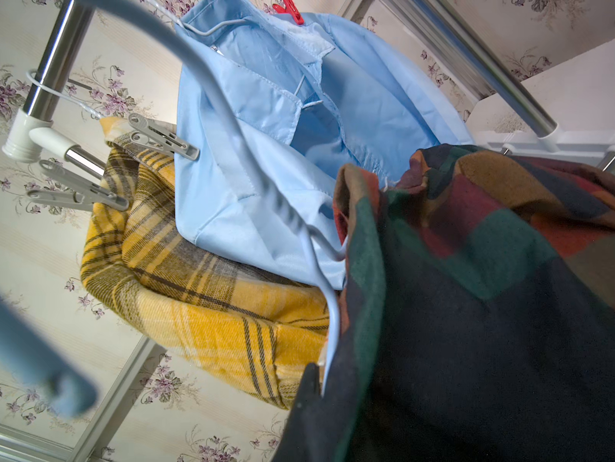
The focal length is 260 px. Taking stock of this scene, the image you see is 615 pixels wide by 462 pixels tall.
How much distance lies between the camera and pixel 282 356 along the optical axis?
18.1cm

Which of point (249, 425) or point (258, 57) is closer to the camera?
point (258, 57)

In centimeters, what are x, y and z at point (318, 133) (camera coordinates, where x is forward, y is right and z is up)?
(31.4, 1.4, 11.1)

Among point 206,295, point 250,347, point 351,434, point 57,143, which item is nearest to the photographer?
point 351,434

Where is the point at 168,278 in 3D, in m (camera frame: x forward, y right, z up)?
(0.188, -0.095, -0.031)

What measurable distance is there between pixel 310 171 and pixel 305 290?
0.344ft

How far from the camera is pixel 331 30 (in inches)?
15.41

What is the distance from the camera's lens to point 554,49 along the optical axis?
49.3cm

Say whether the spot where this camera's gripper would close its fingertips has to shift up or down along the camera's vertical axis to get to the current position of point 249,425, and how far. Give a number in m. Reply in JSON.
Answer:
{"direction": "down", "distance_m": 0.399}

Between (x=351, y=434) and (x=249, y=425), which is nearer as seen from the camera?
(x=351, y=434)

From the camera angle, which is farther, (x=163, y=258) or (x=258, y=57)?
(x=258, y=57)

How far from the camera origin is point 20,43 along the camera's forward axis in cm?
53.1

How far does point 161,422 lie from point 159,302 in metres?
0.64

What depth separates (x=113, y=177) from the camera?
8.99 inches

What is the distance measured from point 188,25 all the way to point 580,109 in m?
0.54

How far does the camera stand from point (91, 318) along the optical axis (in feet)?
1.95

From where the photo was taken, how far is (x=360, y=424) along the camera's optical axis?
0.07 metres

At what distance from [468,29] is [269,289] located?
344mm

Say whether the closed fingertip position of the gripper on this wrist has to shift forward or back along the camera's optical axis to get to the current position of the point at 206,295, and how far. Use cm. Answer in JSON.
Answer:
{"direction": "forward", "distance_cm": 9.9}

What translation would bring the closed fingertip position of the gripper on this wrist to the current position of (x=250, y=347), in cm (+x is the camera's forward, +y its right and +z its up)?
(7.9, -4.4, -2.2)

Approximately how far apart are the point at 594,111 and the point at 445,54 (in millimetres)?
396

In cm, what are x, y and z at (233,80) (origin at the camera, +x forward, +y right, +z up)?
(24.9, -6.8, 13.3)

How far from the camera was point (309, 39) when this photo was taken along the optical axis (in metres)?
0.29

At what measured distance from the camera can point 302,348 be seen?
0.18m

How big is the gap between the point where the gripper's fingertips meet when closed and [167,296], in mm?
132

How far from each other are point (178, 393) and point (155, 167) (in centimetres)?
58.0

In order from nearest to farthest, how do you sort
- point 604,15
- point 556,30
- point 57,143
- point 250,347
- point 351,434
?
point 351,434
point 250,347
point 57,143
point 604,15
point 556,30
